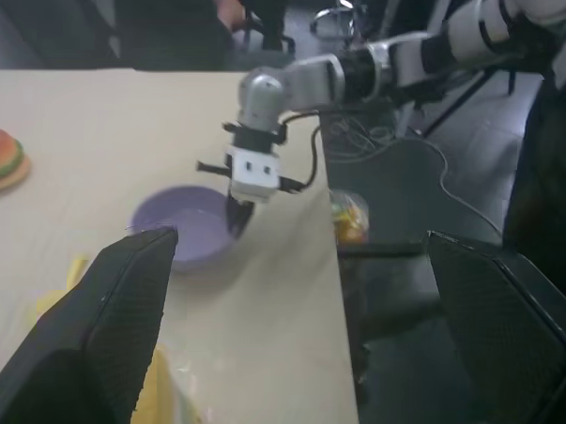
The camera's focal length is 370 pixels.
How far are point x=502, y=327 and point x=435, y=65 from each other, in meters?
The distance is about 0.378 meters.
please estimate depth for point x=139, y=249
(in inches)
It's roughly 3.0 inches from the lens.
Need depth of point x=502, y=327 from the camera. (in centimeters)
Depth: 7.0 centimeters.
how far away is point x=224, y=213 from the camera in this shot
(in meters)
Estimated at 0.450 meters.
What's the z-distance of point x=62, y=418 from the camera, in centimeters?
Depth: 5.4 centimeters.
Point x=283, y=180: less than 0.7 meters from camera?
yes
